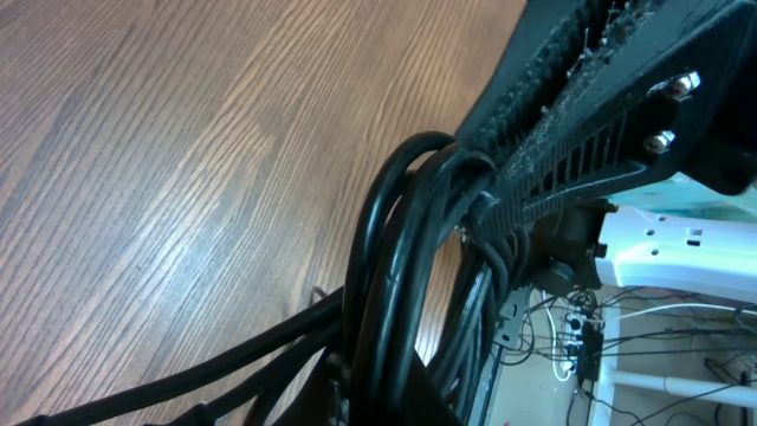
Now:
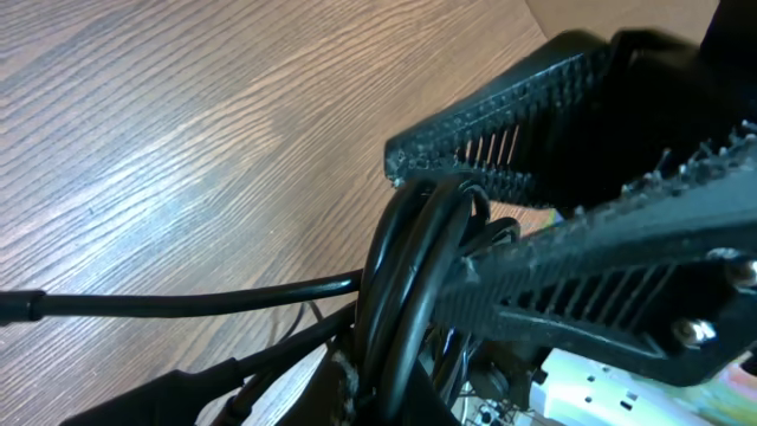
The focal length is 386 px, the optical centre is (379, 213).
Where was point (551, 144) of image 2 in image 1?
moved
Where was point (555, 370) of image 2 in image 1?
[613, 239]
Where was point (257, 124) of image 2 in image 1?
[246, 133]
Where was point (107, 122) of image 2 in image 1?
[116, 186]
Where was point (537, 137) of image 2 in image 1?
moved
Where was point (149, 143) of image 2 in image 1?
[160, 189]
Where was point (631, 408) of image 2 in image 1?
[699, 244]
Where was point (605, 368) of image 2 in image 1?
[660, 218]
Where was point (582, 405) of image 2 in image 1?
[651, 259]
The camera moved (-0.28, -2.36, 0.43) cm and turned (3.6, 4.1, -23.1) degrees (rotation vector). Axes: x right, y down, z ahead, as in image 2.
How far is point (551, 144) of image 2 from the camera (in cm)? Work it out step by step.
Same point in image 1: it moved, so can't triangulate
Depth ≈ 13.7 cm
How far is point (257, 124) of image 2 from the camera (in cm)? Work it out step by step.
Same point in image 1: (246, 133)
Lens distortion: small
Without the rotation = (246, 133) rotated by (-3.6, -4.1, 23.1) degrees = (255, 104)
Disparity in y = 104 − 124 = -20 px
Pixels from centre = 104 − 213 = -109 px
Depth = (focal length × move down − pixels from centre × move ahead) / disparity = (386 × (-2.36) − (-109) × 0.43) / (-20) = (-910.96 − (-46.87)) / (-20) = -864.09 / (-20) = 43.2 cm
